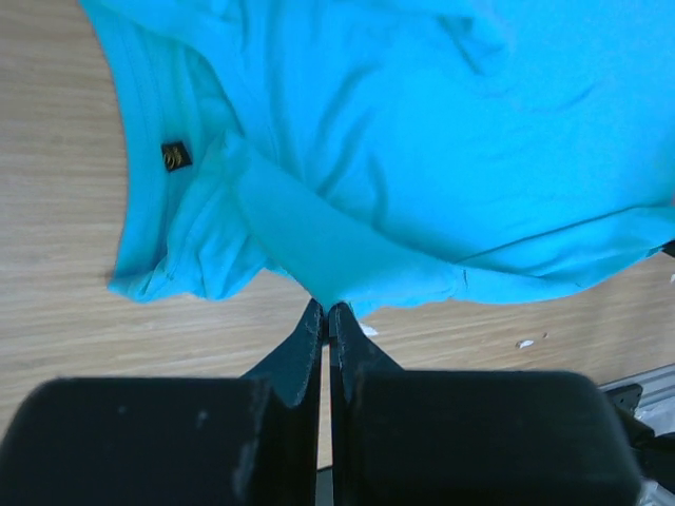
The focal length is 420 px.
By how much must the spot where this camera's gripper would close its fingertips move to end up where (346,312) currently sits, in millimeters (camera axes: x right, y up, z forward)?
(6, 0, -20)

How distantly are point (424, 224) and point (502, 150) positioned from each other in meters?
0.10

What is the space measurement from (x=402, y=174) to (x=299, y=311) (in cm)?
13.5

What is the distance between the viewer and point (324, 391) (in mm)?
74

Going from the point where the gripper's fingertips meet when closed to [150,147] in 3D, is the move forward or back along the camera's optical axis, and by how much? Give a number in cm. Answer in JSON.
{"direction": "forward", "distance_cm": 9.5}

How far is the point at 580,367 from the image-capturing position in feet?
1.75

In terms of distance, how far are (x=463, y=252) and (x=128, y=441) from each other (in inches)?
14.62

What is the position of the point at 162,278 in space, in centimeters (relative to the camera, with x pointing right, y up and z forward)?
(-10.7, -1.4, 25.1)

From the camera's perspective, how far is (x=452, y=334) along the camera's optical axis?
411 millimetres

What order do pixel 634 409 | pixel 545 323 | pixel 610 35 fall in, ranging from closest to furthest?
pixel 610 35
pixel 545 323
pixel 634 409

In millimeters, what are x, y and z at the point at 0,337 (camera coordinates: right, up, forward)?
(-201, -49, 244)

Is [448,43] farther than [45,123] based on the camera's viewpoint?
Yes

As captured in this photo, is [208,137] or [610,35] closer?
[208,137]

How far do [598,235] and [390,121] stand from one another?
29.9 centimetres

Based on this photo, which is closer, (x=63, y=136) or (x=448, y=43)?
(x=63, y=136)

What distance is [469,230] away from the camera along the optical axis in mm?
373

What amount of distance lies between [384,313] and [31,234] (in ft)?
0.85

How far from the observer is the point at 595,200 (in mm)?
440

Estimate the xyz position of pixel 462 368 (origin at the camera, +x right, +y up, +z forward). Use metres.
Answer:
(0.130, -0.118, 0.432)

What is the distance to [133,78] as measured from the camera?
232 mm

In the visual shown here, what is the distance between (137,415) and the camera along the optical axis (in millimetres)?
32

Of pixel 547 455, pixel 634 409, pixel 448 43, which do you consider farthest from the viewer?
pixel 634 409

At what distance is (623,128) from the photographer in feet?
1.39

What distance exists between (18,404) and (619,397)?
694 millimetres

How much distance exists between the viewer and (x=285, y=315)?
323mm

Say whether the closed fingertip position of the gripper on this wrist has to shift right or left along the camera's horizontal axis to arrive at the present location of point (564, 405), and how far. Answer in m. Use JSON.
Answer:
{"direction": "right", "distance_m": 0.021}

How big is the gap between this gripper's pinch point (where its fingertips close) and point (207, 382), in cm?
11.6
